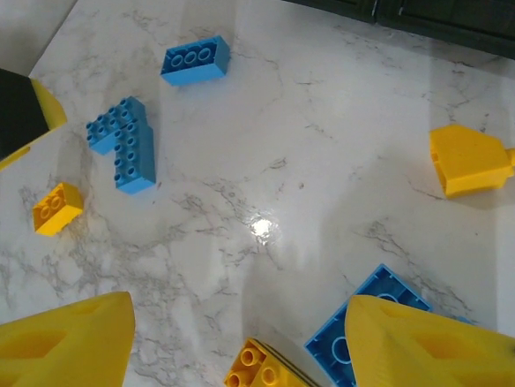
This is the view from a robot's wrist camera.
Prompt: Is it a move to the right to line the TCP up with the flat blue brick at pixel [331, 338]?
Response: Yep

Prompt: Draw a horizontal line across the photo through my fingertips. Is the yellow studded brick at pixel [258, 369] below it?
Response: Yep.

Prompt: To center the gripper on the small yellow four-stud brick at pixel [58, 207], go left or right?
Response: Left for the small yellow four-stud brick at pixel [58, 207].

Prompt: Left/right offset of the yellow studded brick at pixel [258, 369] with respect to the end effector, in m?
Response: Just about 0.011 metres to the right.

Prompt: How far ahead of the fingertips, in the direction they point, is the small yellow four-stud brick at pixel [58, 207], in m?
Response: About 0.227 metres, forward only.

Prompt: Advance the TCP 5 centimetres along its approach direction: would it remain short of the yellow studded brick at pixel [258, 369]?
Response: Yep

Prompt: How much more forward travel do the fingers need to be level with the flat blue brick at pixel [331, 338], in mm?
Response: Around 67 millimetres forward.

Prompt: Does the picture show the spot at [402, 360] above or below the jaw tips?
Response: In the picture, the spot at [402, 360] is below the jaw tips.

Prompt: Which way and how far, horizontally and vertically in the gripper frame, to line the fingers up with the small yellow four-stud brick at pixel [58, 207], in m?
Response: The sideways and vertical offset from the gripper's axis to the small yellow four-stud brick at pixel [58, 207] is 0.181 metres to the left and 0.097 metres down.

